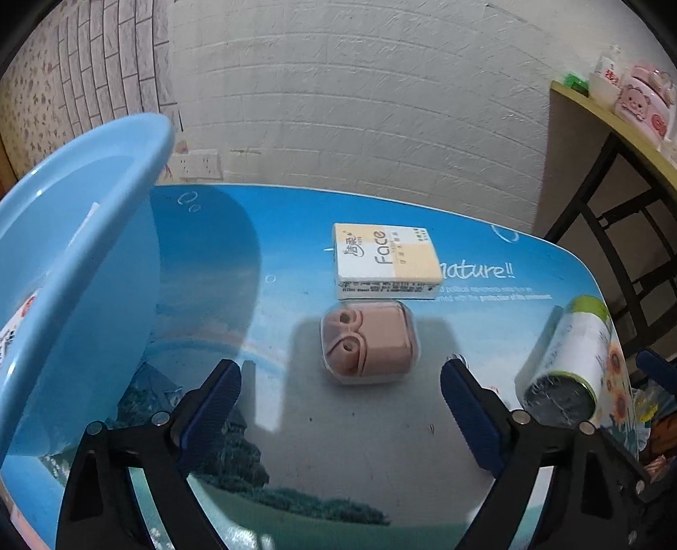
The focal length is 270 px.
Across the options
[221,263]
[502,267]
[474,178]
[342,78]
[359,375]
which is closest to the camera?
[359,375]

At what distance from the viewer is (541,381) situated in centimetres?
10.3

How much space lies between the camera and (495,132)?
0.49 metres

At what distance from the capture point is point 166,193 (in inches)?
8.54

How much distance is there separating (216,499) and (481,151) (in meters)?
0.74

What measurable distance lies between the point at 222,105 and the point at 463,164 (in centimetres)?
62.2

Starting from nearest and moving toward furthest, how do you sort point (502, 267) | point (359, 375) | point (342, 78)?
point (359, 375)
point (502, 267)
point (342, 78)

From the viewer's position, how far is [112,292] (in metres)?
0.07

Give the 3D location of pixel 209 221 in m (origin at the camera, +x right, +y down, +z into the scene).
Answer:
(-0.103, -0.044, 0.192)

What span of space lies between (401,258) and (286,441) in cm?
11.6

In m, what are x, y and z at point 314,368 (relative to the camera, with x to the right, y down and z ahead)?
(-0.012, 0.047, 0.129)

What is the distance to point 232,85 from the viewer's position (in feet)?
1.58

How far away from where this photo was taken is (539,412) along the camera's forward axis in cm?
10.6

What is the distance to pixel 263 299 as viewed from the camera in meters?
0.15

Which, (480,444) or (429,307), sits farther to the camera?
(429,307)

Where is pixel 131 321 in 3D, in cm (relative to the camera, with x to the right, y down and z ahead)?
(-9.6, 2.0, 9.4)

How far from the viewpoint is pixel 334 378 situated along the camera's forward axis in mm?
127

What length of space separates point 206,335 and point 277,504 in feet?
0.32

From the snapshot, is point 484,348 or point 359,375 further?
point 484,348

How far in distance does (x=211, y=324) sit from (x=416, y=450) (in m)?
0.13

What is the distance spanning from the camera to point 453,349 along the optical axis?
143 millimetres

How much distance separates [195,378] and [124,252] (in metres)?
0.07

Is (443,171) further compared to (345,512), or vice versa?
(443,171)
